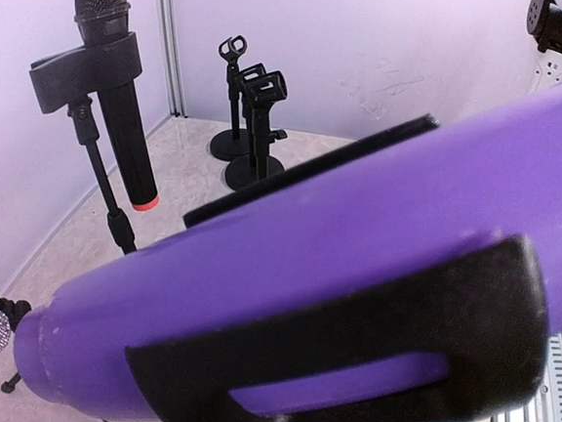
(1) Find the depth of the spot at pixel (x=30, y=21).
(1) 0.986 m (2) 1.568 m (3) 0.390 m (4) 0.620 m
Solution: 3
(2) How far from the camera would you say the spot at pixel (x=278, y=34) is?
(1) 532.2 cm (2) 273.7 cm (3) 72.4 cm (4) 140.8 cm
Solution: 3
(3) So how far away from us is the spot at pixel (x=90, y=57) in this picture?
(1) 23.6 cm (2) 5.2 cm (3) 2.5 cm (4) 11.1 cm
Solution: 1
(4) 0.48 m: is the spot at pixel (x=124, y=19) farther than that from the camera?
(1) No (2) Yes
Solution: 1
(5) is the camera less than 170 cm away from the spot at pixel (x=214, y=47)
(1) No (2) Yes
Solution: 2
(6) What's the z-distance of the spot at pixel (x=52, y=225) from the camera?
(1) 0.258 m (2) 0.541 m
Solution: 2
